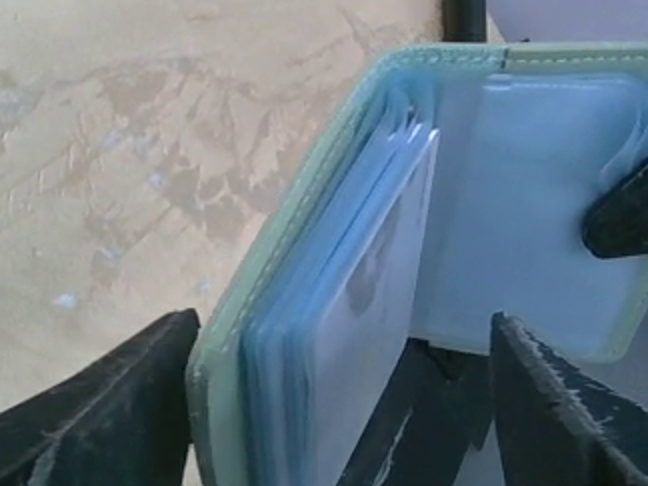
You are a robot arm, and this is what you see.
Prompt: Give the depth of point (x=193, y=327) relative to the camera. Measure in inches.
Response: About 6 inches.

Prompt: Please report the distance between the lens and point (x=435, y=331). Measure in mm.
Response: About 216 millimeters.

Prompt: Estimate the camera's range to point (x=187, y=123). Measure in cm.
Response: About 39 centimeters.

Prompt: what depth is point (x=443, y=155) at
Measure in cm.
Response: About 17 centimeters.

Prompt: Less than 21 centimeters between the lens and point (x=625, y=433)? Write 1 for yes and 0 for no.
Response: 1

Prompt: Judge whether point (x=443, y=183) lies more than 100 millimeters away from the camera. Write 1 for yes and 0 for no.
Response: 1

